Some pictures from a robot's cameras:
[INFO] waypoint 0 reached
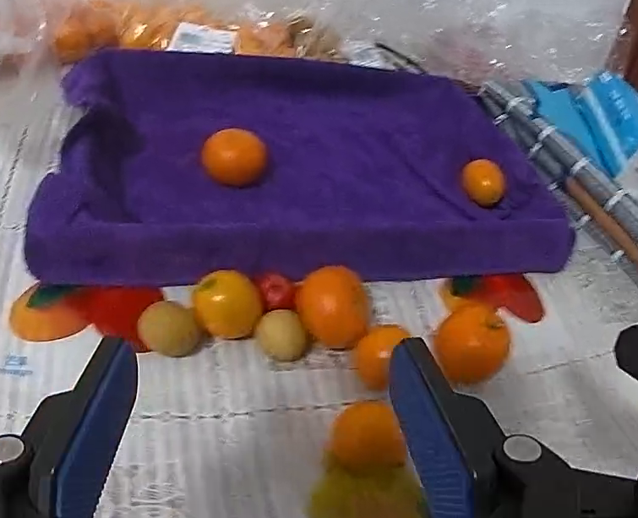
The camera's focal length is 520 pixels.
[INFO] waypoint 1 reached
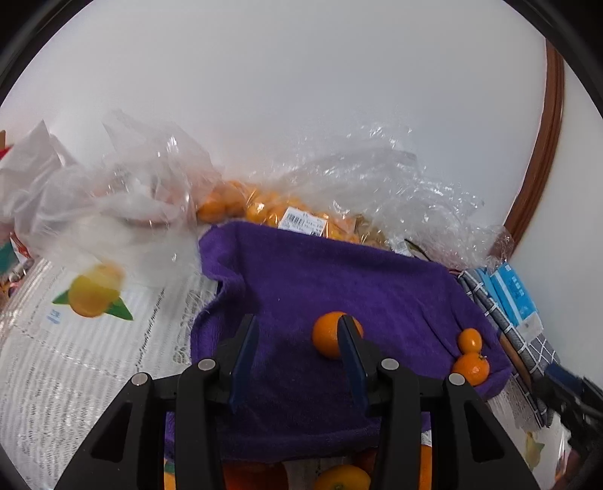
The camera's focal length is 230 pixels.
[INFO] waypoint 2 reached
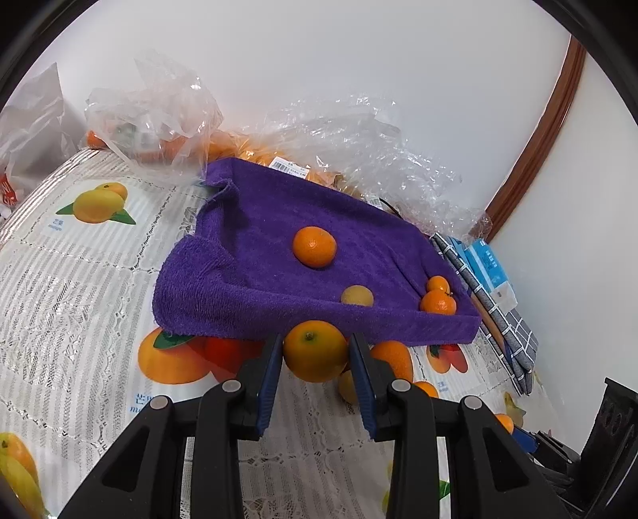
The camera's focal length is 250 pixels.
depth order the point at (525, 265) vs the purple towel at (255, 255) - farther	point at (525, 265)
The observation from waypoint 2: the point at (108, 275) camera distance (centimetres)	12.5
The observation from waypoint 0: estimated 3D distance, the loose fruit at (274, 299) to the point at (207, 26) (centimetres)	30.7
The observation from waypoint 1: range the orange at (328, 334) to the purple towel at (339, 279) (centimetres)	10.8
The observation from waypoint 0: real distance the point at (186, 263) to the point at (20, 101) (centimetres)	22.5
